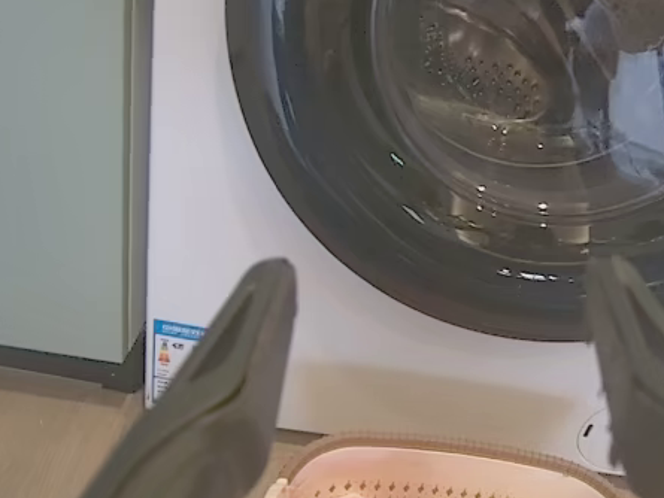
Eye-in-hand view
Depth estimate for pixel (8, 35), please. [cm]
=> The estimated depth of pixel (8, 35) from the camera is 57.0 cm.
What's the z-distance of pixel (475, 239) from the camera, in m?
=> The distance from the camera to pixel (475, 239) is 0.590 m.
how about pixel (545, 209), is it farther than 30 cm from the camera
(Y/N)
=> Y
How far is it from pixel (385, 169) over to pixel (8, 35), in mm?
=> Going straight from pixel (385, 169) to pixel (8, 35) covers 290 mm.
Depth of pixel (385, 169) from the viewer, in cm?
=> Seen from the camera, pixel (385, 169) lies at a depth of 57.9 cm.
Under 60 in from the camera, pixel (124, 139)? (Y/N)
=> Y
